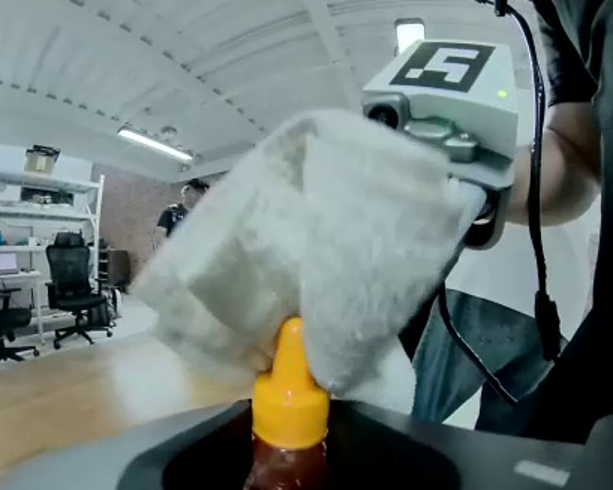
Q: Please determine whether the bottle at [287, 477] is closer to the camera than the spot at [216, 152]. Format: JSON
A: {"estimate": true}
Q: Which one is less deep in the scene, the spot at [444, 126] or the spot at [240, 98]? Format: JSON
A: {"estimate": "spot at [444, 126]"}
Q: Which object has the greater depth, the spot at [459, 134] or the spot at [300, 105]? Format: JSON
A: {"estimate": "spot at [300, 105]"}
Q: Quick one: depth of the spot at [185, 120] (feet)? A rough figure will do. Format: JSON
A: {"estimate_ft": 10}
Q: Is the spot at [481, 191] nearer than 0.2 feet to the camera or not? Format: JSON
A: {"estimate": false}
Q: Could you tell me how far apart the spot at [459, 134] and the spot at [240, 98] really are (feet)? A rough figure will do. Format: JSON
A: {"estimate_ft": 11}
